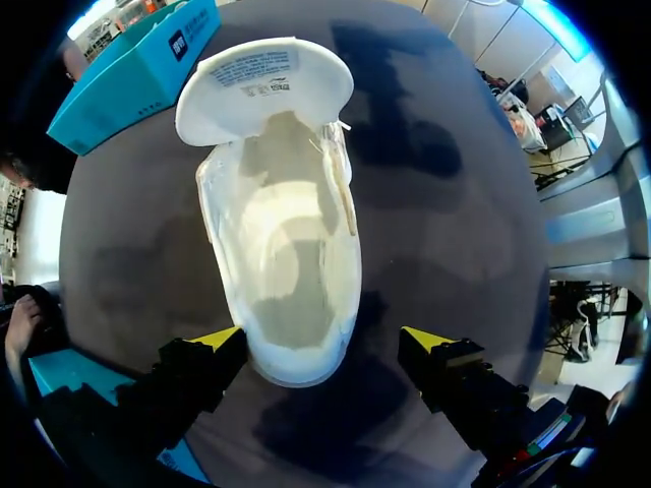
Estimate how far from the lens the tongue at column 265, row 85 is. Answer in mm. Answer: About 76 millimeters.
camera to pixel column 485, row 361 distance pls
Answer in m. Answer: Its depth is about 0.204 meters.
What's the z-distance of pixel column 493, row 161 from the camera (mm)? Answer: Roughly 244 millimeters from the viewpoint.
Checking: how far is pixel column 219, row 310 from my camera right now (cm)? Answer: It's roughly 19.4 centimeters from the lens.
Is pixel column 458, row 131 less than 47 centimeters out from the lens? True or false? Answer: true
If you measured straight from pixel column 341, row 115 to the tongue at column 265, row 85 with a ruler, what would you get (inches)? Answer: About 7.3 inches apart.
